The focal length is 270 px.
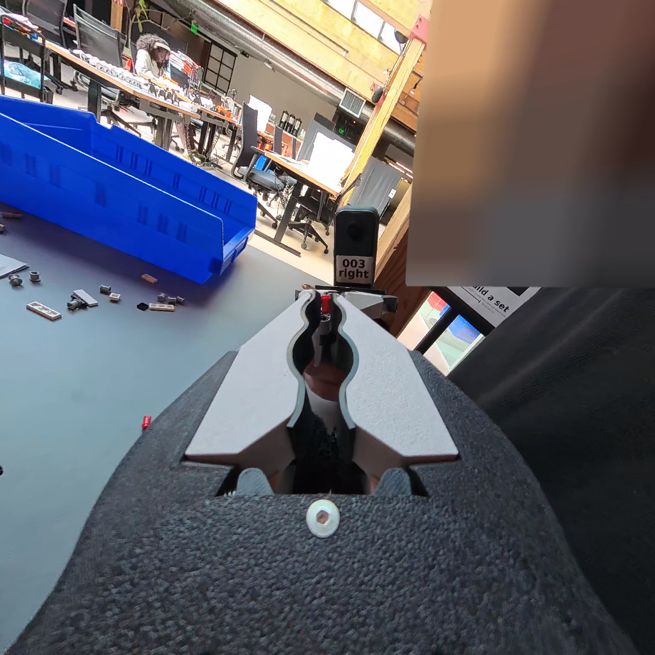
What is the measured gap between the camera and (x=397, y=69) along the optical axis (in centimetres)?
419.5

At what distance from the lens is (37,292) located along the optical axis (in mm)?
254

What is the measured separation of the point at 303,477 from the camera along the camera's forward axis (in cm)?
20.9

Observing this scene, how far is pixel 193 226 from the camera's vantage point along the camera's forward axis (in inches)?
13.19

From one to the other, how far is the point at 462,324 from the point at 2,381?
356.2 cm

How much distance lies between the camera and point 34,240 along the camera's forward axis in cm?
30.5

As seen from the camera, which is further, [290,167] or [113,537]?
[290,167]

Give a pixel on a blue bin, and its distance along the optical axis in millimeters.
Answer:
(124,198), 319 millimeters

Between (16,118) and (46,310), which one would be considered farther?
(16,118)

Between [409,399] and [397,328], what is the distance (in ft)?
2.554

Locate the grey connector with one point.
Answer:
(325, 317)

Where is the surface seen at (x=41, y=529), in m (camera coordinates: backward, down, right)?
(-0.144, 0.106, -0.149)

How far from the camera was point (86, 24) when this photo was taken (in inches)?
109.47

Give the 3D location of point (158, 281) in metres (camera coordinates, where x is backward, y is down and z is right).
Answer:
(-0.349, -0.058, -0.215)

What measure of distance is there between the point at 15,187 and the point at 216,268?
0.762 ft

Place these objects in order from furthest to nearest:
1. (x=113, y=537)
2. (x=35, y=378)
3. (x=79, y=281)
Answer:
(x=79, y=281), (x=35, y=378), (x=113, y=537)

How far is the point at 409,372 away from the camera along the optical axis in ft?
0.288

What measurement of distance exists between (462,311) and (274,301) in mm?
375

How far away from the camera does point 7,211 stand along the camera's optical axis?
323mm
